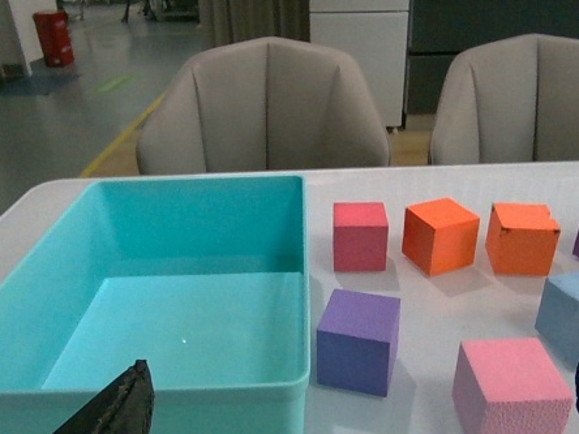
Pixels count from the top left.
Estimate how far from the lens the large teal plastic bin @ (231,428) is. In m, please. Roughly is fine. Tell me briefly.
The large teal plastic bin @ (231,428) sits about 0.31 meters away.
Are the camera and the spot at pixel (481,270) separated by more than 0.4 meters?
Yes.
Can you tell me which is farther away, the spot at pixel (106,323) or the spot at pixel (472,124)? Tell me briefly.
The spot at pixel (472,124) is further away.
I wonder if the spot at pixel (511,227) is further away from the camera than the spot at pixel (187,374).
Yes.
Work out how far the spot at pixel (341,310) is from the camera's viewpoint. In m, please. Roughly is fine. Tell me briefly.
I'd say 0.42 meters.
